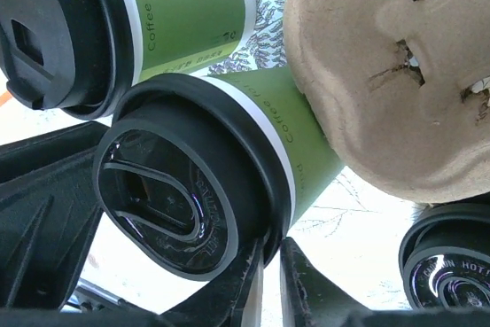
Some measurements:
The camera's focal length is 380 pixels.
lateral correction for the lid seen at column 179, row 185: 3.1 cm to the left
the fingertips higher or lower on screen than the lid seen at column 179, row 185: lower
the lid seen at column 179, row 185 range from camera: 13.1 cm
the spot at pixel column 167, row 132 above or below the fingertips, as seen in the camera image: above
